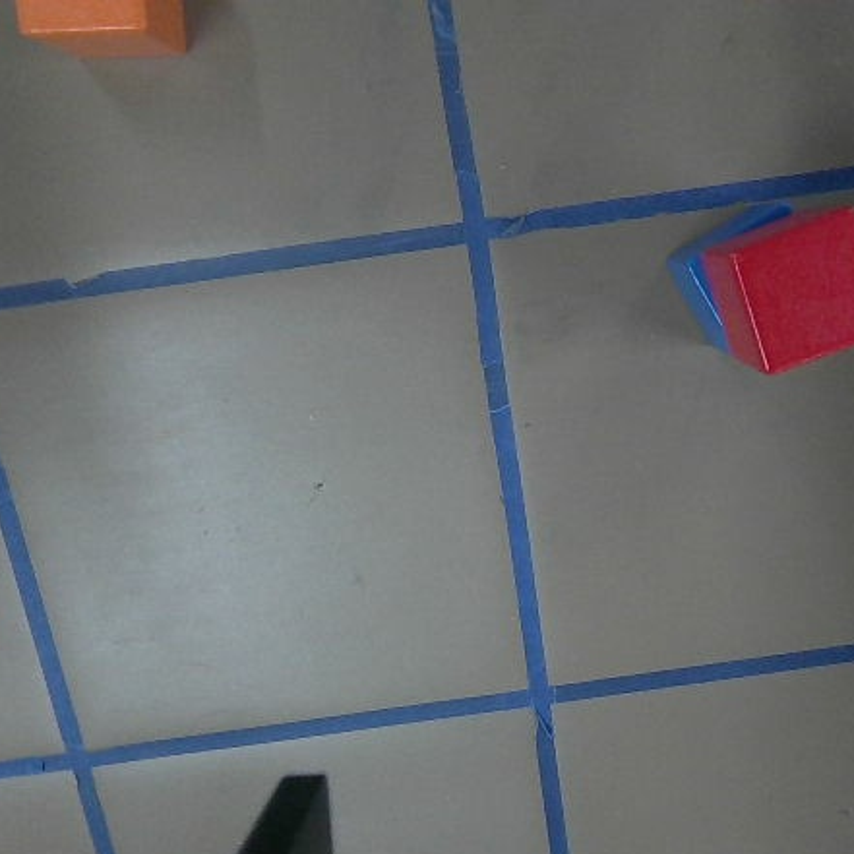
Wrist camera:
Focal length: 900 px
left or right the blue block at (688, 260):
right
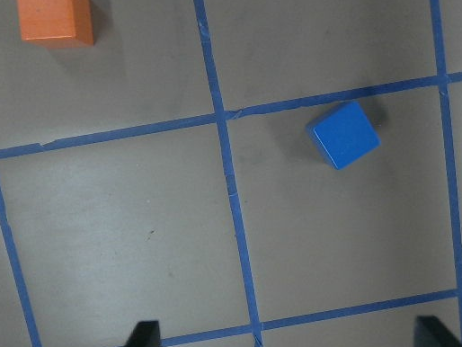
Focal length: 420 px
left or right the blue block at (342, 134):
right
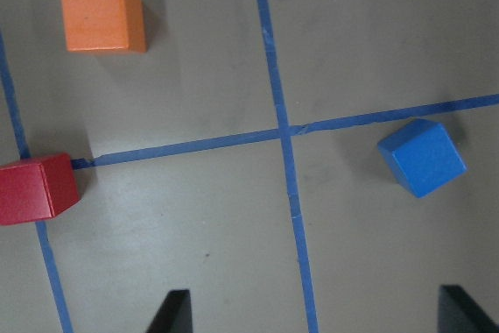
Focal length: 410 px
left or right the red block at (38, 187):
left
